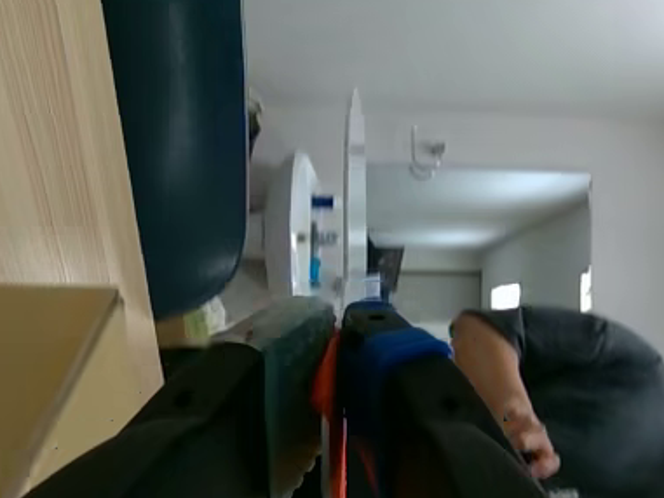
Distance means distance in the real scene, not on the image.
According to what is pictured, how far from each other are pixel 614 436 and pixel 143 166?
818 mm

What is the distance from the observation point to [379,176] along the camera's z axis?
267.8 centimetres

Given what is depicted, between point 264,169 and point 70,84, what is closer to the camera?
point 70,84

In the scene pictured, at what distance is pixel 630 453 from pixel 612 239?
1646 mm

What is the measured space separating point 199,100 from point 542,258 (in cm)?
257.5

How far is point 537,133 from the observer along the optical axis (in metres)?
2.559

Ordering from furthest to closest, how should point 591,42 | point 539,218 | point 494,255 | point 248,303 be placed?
point 494,255, point 539,218, point 248,303, point 591,42

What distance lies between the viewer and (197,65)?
21.78 inches

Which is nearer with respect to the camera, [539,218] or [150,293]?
[150,293]

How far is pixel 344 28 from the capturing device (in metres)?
2.031

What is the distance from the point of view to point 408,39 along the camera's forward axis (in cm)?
205.9

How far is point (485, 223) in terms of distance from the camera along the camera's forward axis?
3.078 meters

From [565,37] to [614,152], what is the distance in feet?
2.385

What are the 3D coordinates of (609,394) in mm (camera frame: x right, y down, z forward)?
(436, 229, 1025)

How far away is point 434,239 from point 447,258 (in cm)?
24.6

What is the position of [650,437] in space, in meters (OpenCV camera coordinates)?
(0.500, 0.296, 1.006)

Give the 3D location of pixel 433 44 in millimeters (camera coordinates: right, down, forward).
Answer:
(306, -613, 2083)

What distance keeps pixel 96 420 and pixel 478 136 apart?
8.287 feet

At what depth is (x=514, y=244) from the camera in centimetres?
323.4

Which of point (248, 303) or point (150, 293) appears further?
point (248, 303)

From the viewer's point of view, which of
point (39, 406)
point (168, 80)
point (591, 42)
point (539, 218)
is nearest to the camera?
point (39, 406)

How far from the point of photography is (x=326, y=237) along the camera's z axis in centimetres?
252.1

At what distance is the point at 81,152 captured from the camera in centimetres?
43.2
